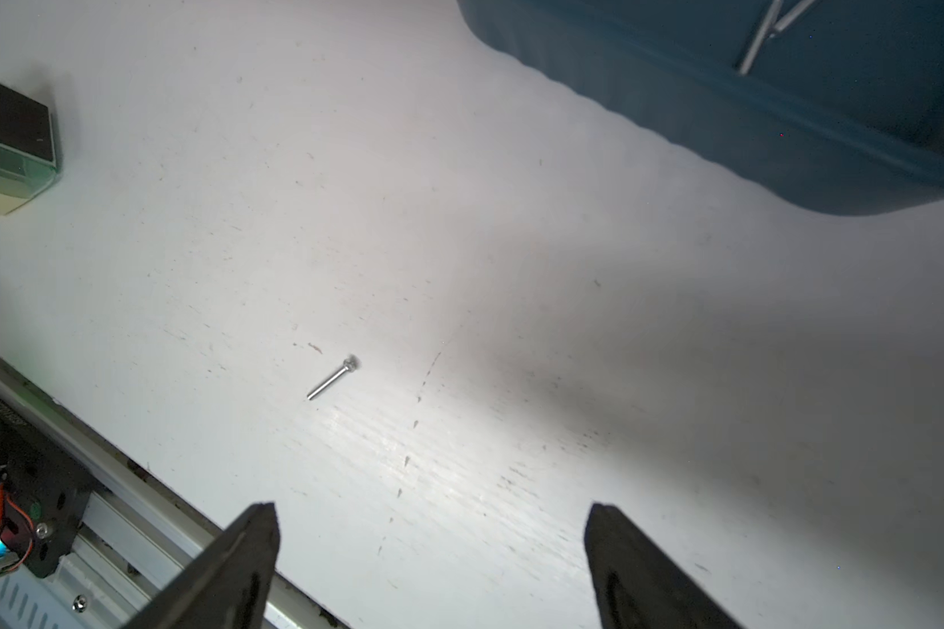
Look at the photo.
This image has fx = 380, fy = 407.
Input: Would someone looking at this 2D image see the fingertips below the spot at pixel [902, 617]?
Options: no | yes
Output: no
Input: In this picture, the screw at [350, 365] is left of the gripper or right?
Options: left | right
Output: left
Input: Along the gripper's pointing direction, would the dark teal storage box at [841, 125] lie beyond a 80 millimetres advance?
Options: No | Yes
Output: No
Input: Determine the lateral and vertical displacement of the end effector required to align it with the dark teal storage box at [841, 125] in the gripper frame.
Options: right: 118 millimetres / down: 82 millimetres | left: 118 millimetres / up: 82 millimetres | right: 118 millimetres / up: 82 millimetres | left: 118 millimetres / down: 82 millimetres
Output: right: 118 millimetres / up: 82 millimetres
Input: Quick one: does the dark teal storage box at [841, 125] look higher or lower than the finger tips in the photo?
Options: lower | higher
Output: higher
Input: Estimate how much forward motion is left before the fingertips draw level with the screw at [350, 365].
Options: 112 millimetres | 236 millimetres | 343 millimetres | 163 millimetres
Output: 112 millimetres
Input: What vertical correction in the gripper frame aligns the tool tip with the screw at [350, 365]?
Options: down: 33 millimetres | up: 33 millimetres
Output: down: 33 millimetres
